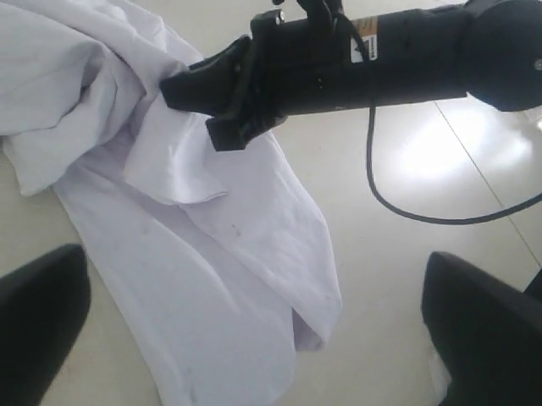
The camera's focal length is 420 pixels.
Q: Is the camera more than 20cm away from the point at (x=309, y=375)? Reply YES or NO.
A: YES
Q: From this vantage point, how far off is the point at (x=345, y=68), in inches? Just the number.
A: 9.8
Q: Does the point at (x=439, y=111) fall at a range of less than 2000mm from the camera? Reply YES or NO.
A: YES
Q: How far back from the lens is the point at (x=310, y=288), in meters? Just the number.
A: 0.366
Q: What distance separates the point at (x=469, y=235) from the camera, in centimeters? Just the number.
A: 66.6
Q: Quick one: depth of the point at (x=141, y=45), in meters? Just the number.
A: 0.314
